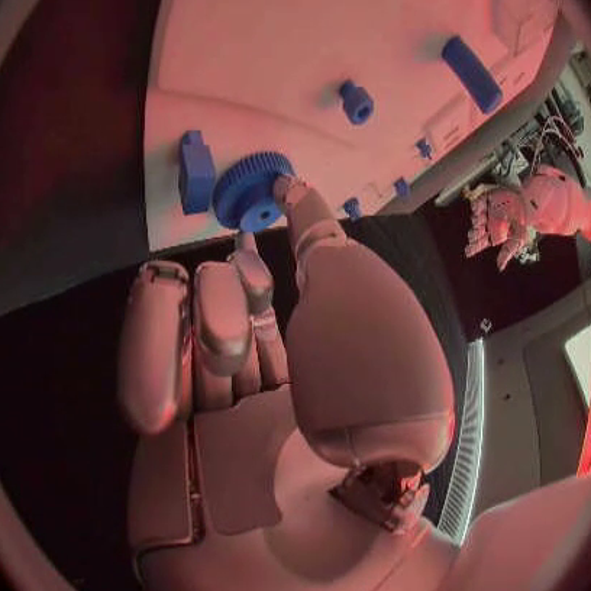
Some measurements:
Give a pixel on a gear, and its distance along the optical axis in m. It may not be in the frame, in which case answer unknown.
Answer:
(252, 191), 0.112 metres
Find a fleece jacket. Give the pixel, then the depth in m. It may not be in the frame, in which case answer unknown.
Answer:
unknown
